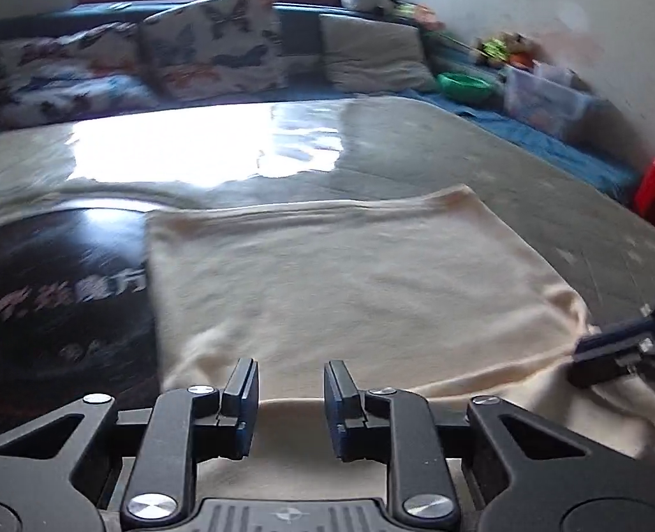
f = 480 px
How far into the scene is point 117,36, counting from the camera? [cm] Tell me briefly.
Maybe 160.0 cm.
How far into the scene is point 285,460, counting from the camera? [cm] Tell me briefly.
Maybe 18.4 cm.
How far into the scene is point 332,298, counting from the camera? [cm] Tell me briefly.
Maybe 29.0 cm.
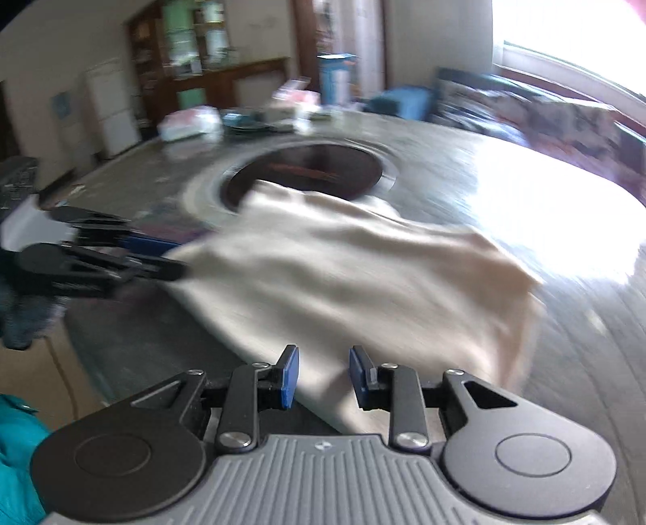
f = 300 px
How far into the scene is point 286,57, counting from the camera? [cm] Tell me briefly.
Maybe 208.0 cm.
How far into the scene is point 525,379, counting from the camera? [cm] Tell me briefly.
Maybe 15.9 cm.
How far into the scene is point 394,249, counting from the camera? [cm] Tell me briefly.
Maybe 22.4 cm.
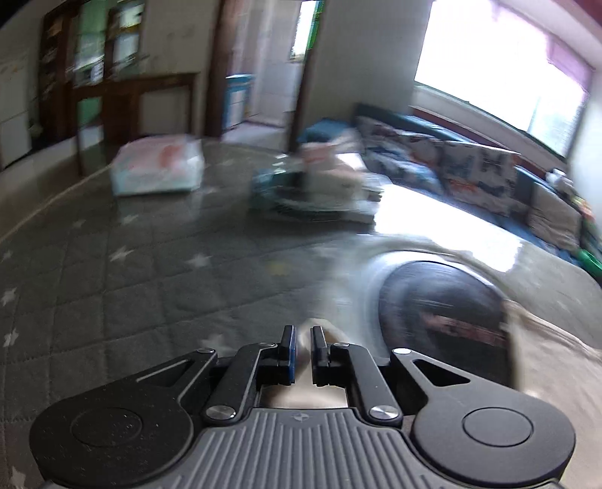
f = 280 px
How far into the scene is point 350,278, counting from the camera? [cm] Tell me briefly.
Maybe 28.4 cm.
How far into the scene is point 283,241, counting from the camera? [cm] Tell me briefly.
Maybe 30.9 cm.
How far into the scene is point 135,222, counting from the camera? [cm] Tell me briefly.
Maybe 28.8 cm.
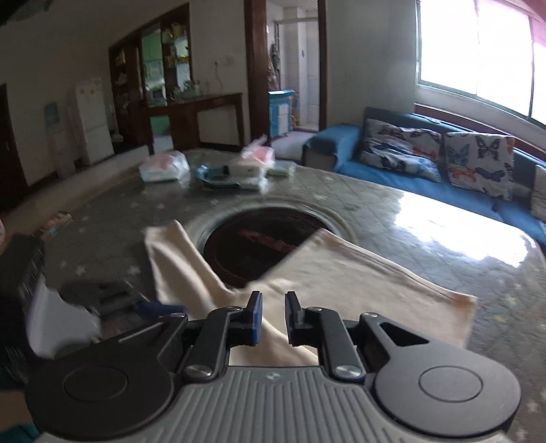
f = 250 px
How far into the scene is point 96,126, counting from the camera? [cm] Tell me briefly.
Maybe 302.1 cm.
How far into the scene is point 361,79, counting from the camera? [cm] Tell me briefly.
Maybe 174.8 cm.
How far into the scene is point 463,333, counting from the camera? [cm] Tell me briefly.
Maybe 23.5 cm.
